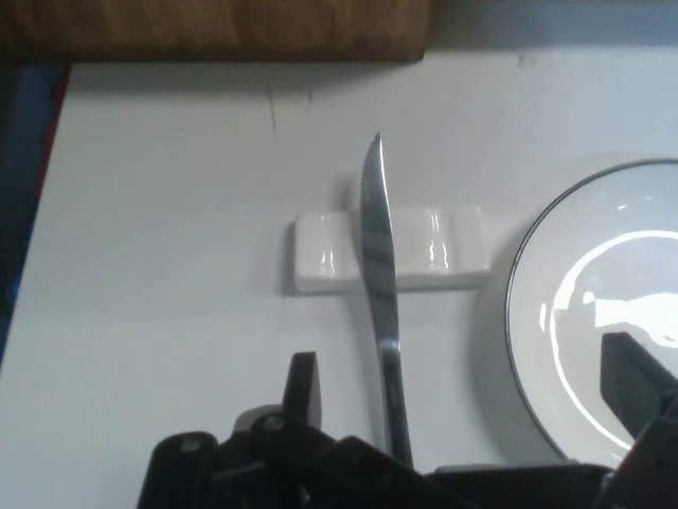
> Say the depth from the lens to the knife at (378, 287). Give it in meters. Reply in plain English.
The estimated depth of the knife at (378, 287) from the camera is 0.331 m.
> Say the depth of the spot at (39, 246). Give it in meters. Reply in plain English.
The estimated depth of the spot at (39, 246) from the camera is 0.360 m.
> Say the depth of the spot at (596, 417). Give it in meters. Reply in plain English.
The estimated depth of the spot at (596, 417) from the camera is 0.320 m.
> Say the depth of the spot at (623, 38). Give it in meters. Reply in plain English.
The estimated depth of the spot at (623, 38) from the camera is 0.398 m.
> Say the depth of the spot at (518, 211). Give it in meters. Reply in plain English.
The estimated depth of the spot at (518, 211) from the camera is 0.364 m.
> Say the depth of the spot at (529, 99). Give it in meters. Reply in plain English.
The estimated depth of the spot at (529, 99) from the camera is 0.386 m.
